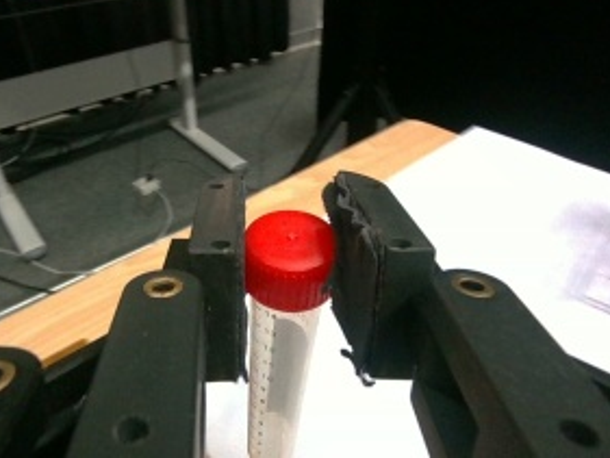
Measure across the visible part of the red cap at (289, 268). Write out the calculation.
Actual size ≈ 2.1 cm
Edges: (289, 211), (289, 311)
Apparent size = 311 - 211 = 100 px
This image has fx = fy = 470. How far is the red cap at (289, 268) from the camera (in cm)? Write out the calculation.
Distance from the camera = focal length * actual size / apparent size = 470 * 2.1 / 100 = 9.9 cm
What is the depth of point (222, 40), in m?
2.40
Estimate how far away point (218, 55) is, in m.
2.42
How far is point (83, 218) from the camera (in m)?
1.53
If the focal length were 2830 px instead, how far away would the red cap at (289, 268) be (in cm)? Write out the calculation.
Distance from the camera = focal length * actual size / apparent size = 2830 * 2.1 / 100 = 59.4 cm
